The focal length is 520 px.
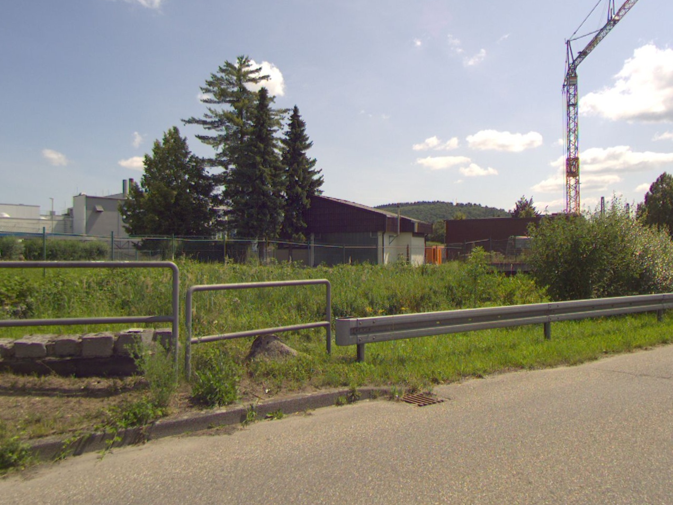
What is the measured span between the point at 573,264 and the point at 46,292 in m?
13.9

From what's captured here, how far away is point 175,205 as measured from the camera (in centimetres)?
4363

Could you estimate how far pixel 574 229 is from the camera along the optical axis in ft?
38.7

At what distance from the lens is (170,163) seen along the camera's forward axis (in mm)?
45095

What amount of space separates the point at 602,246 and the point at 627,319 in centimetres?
267

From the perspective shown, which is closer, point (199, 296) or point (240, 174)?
point (199, 296)

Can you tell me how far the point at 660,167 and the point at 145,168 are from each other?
63.5 m

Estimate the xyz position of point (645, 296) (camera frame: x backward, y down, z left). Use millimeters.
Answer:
(-10919, 855, -6317)

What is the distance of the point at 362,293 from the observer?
22.2 m

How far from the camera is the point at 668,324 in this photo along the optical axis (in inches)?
406

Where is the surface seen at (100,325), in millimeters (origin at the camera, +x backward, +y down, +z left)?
(-14561, 1977, 6680)

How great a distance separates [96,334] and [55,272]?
12.4 feet

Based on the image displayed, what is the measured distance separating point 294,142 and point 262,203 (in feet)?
21.7

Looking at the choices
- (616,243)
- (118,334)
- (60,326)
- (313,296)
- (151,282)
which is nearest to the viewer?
(616,243)

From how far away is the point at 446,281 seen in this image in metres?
26.2

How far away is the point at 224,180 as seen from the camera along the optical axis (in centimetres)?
4895

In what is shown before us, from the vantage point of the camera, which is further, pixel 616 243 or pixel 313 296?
pixel 313 296

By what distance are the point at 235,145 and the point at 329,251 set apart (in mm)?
12857

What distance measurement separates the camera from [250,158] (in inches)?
1648

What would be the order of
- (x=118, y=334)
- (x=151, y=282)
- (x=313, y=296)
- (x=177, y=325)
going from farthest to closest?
(x=313, y=296) > (x=151, y=282) > (x=177, y=325) > (x=118, y=334)

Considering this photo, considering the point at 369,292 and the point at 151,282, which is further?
the point at 369,292

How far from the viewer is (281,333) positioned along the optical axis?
1789cm

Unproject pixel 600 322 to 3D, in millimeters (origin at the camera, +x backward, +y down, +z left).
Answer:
(-10097, 1265, -5006)
